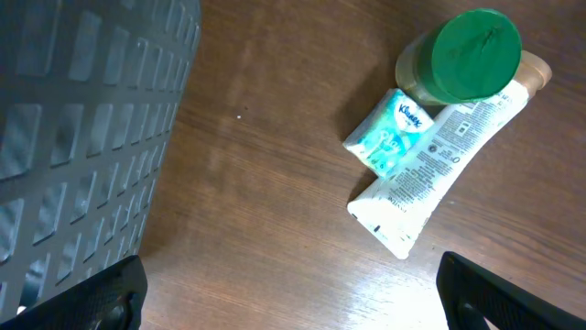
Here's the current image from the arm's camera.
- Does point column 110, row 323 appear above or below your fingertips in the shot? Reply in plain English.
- In the shot, point column 110, row 323 is below the fingertips.
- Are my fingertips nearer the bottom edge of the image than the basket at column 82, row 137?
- Yes.
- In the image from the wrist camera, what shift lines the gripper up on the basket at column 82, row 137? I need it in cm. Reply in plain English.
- Slide 9.3 cm to the left and 2.6 cm up.
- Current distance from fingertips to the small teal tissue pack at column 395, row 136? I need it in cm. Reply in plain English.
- Looks like 21.5 cm.
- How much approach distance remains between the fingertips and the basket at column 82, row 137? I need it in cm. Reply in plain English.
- The basket at column 82, row 137: 5.2 cm.
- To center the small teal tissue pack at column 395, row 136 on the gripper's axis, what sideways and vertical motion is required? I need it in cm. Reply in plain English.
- The alignment correction needed for the small teal tissue pack at column 395, row 136 in gripper coordinates is 9.5 cm to the right and 2.5 cm down.
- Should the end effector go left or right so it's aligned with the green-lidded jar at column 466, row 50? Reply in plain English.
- For the green-lidded jar at column 466, row 50, it's right.
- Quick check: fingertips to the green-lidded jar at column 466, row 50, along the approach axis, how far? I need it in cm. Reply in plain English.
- Still 16.1 cm.
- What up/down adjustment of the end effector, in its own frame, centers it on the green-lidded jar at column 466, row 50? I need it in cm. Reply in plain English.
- 5.3 cm up relative to the gripper axis.
